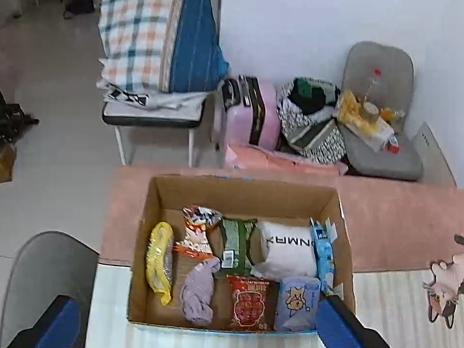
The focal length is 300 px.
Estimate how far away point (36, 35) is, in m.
2.545
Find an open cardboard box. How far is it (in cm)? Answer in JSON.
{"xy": [347, 250], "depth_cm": 43.2}
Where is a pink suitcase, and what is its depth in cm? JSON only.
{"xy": [250, 115], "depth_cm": 109.0}
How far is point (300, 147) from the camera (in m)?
1.127
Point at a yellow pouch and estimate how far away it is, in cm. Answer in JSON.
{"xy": [159, 260], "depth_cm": 46.5}
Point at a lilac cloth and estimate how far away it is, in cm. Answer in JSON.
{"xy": [198, 294], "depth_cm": 45.6}
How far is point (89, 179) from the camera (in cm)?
150.4
